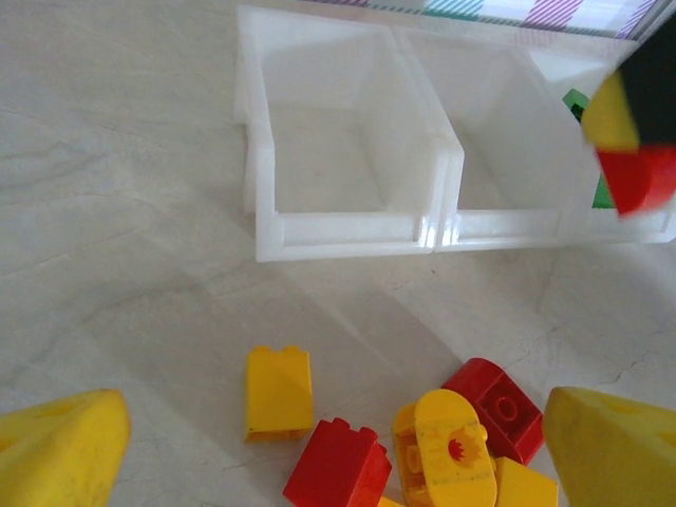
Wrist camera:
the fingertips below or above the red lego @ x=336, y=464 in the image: above
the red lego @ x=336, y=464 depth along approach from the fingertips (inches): 2
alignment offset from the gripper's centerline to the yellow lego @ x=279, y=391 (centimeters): left 3, down 8
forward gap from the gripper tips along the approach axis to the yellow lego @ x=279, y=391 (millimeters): 85
